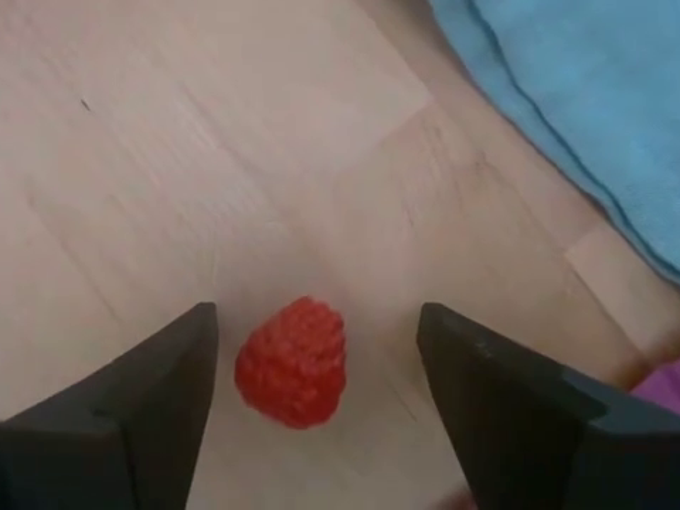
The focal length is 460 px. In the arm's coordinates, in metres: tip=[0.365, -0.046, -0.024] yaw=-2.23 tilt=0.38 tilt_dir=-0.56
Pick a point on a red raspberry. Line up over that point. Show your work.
Red raspberry: pixel (292, 360)
Spot straight below the gripper: (328, 328)
Offset right in the image ≈ -0.008 m
Offset up in the image ≈ -0.003 m
Image right, in the arm's axes = (cos(yaw), sin(yaw)) = (cos(-2.23), sin(-2.23)) = (-0.612, -0.790)
Image up, in the arm's axes = (-sin(yaw), cos(yaw)) = (0.790, -0.612)
Move = offset right × image right + offset up × image up = -0.008 × (-0.612, -0.790) + (-0.003) × (0.790, -0.612) = (0.003, 0.008) m
New position = tip + move = (0.365, -0.046) + (0.003, 0.008) = (0.368, -0.038) m
Distance to move = √(0.003² + 0.008²) = 0.009 m
Lined up already (within 0.02 m)? 0.009 < 0.02, so yes
